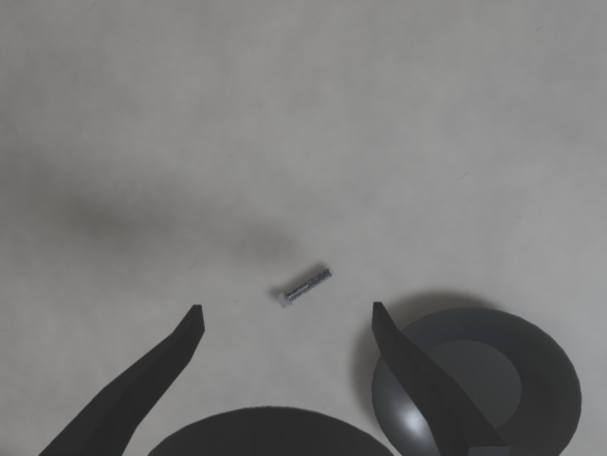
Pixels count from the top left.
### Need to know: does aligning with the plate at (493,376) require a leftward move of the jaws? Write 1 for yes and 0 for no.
0

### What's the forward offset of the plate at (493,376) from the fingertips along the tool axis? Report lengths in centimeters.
3.0 centimeters

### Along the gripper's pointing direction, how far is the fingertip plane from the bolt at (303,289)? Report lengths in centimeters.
6.3 centimeters

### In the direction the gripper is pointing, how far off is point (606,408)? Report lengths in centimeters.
1.6 centimeters

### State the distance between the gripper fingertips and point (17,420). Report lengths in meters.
0.385 meters

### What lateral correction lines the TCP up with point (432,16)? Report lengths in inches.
4.0 inches to the right

